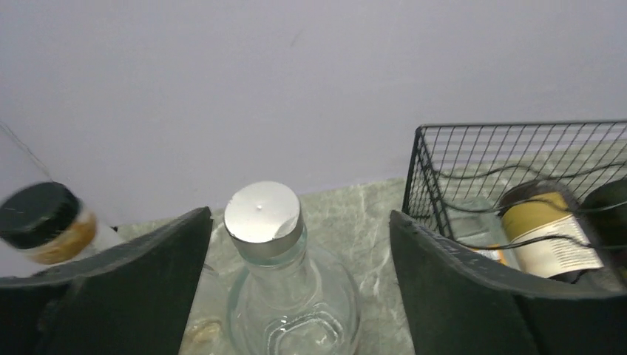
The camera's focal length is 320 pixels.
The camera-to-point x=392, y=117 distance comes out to 39.8cm.
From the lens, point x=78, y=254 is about 14.0cm away.
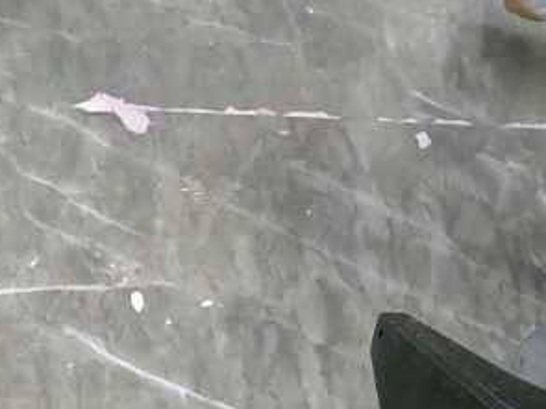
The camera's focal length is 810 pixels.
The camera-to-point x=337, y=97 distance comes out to 36.3cm.
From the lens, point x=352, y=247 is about 34.9cm away.
